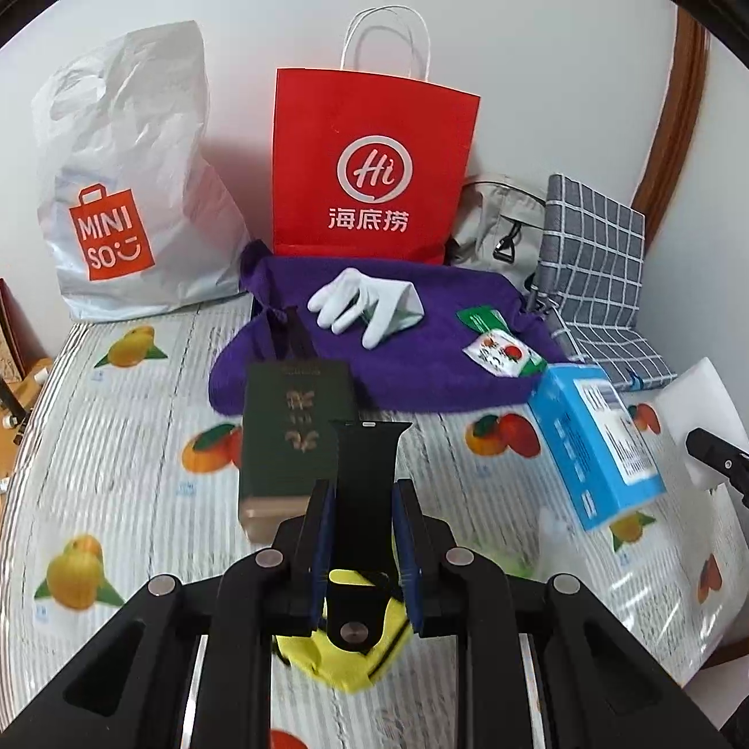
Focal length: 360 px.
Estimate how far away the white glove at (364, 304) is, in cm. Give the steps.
Real size ≈ 9.8 cm
Opposite edges: (324, 328), (407, 281)
Size in pixels = √((407 - 324)² + (328 - 281)²) = 95 px
Distance = focal length · real size / size in pixels = 360 · 9.8 / 95 = 37.1 cm
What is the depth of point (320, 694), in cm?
16.5
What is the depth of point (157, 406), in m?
0.286
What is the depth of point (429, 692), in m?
0.171
